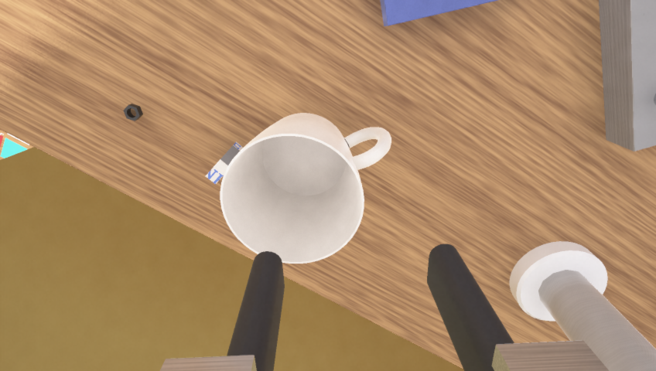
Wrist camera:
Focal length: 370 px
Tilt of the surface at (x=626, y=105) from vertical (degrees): 0
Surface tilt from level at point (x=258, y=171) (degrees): 84
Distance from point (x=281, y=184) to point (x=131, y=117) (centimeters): 14.8
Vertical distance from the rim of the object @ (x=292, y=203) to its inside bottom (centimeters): 9.9
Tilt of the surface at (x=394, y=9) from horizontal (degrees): 0
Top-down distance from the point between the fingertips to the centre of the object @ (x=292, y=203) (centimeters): 4.6
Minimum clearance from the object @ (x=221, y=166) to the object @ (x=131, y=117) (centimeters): 8.0
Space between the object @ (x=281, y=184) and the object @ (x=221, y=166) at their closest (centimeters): 1.1
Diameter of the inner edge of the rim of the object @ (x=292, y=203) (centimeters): 9.6
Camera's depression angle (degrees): 67
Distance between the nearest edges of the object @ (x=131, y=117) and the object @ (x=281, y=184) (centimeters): 11.1
